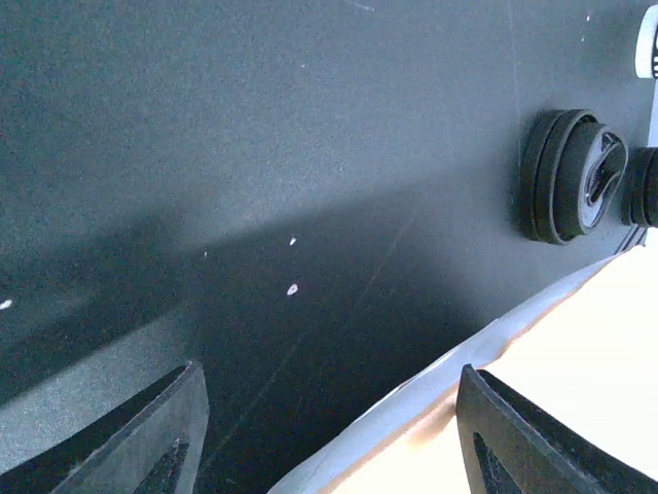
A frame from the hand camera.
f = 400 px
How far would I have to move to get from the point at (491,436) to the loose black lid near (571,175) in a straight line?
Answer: 213 millimetres
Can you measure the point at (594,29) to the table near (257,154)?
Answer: 293 millimetres
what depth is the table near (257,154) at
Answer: 122 millimetres
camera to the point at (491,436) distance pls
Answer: 75 millimetres
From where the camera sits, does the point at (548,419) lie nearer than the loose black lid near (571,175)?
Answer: yep
